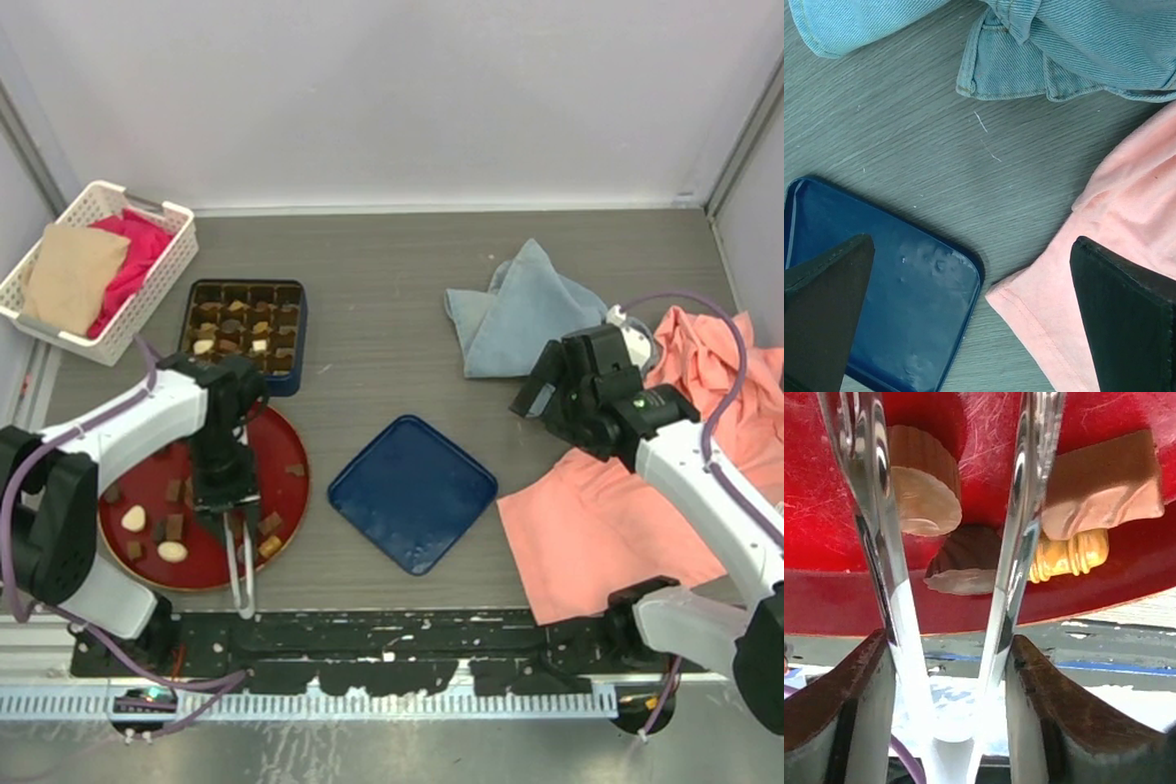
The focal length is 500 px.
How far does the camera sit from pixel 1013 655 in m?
0.121

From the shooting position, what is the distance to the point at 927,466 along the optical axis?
0.386ft

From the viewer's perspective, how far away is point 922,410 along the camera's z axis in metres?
0.120

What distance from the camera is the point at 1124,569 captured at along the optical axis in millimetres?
165

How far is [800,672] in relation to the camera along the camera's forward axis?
31.4cm

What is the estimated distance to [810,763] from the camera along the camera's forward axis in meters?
0.061

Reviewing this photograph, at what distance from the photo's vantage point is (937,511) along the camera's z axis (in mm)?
130

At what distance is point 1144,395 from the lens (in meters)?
0.118

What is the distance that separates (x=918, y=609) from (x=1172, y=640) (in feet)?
0.530

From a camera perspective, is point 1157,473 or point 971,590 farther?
point 971,590

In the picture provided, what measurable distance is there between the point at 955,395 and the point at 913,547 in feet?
0.239

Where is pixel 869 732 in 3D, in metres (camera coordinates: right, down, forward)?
(-0.023, 0.030, 0.102)

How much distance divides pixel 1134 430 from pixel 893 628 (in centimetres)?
8.0

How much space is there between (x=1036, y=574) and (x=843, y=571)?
8.1cm

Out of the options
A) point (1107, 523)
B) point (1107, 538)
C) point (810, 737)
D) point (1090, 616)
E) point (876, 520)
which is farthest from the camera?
point (1090, 616)

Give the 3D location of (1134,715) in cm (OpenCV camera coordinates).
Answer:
(13.4, 11.2, 44.3)

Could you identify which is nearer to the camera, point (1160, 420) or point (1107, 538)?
point (1160, 420)

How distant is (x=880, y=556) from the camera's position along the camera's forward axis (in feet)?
0.372

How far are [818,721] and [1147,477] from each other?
0.095 m

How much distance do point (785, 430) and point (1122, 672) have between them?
0.881ft

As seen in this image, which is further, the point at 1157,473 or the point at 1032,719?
the point at 1157,473

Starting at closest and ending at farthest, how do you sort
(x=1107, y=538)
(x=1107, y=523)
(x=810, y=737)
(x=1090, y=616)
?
(x=810, y=737) → (x=1107, y=523) → (x=1107, y=538) → (x=1090, y=616)

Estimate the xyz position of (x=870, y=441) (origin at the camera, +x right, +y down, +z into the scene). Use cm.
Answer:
(-2.2, -2.9, 9.7)
